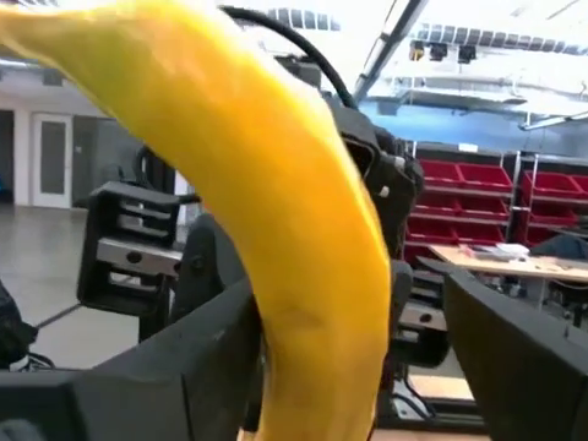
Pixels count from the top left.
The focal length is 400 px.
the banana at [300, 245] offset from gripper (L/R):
left: 0.013 meters
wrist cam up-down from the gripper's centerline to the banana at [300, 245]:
up: 0.024 meters
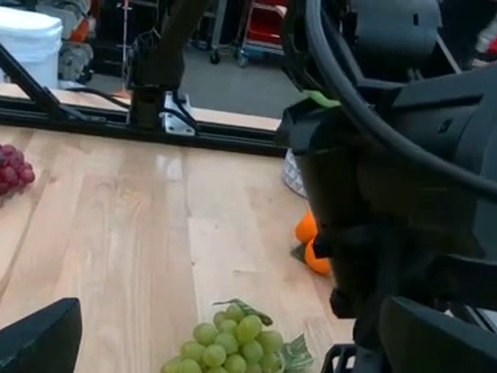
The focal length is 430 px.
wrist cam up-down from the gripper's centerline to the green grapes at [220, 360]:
down: 0.146 meters
